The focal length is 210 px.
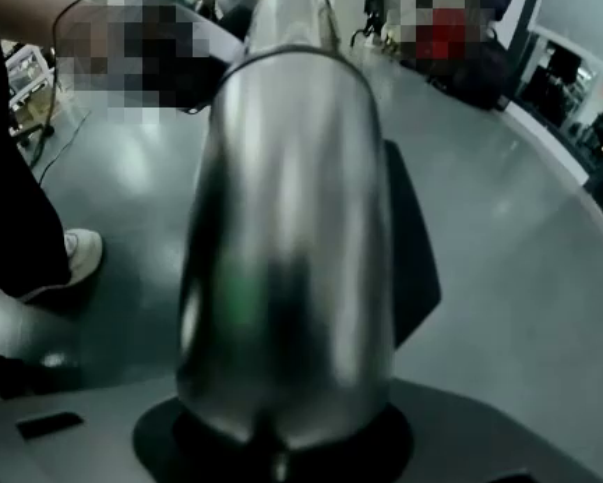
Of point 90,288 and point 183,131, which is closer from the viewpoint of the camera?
point 90,288

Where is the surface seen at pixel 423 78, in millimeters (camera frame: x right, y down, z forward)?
(758, -984, 1026)

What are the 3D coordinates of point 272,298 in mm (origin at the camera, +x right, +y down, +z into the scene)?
(-12, 24, 86)

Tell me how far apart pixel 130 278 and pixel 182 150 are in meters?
0.306

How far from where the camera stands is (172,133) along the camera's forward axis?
1.458ft

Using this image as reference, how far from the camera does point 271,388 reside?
8.0cm

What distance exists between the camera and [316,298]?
0.289 ft

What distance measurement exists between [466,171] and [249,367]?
2.091ft

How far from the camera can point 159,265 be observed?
25.3 centimetres

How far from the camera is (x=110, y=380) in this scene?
0.163 metres

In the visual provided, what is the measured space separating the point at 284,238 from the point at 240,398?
7.8cm

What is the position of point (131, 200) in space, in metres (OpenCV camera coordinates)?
(-0.310, -0.081, 0.313)

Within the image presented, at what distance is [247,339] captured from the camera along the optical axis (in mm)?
84

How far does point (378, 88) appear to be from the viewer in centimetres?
75.1

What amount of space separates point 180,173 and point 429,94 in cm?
112.5

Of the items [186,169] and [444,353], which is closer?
[444,353]

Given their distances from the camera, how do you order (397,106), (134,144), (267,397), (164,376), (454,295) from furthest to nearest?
(397,106) → (134,144) → (454,295) → (164,376) → (267,397)

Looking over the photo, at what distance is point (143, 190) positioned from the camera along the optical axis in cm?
32.8

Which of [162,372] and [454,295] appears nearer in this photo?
[162,372]

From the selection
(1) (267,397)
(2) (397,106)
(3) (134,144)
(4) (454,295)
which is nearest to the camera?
(1) (267,397)

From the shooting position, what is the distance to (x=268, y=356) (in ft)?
0.271

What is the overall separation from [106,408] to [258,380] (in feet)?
0.844

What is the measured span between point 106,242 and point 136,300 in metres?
0.134
